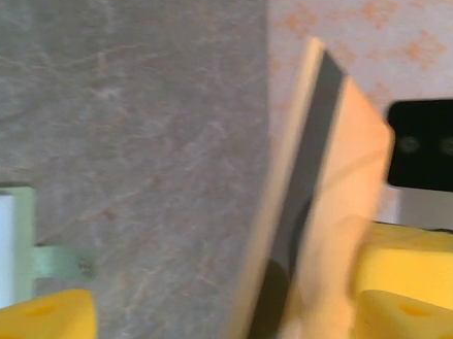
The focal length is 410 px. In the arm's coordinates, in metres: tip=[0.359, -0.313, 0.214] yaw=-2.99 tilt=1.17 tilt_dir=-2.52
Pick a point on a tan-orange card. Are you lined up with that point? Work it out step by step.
Tan-orange card: at (325, 177)
Spot straight below the gripper: (224, 308)
Offset right in the image ~ 0.009 m
Offset up in the image ~ 0.030 m
Image right, in the arm's axes = (cos(yaw), sin(yaw)) = (cos(-2.99), sin(-2.99)) = (-0.989, -0.151)
Image up, in the arm's axes = (-sin(yaw), cos(yaw)) = (0.151, -0.989)
Move = offset right * image right + offset up * image up = 0.009 * (-0.989, -0.151) + 0.030 * (0.151, -0.989) = (-0.004, -0.031) m
New position = tip + move = (0.359, -0.313) + (-0.004, -0.031) = (0.355, -0.344) m
Distance to move = sqrt((-0.004)**2 + (-0.031)**2) = 0.031 m
Lined up (within 0.02 m)? 0.031 >= 0.02, so no
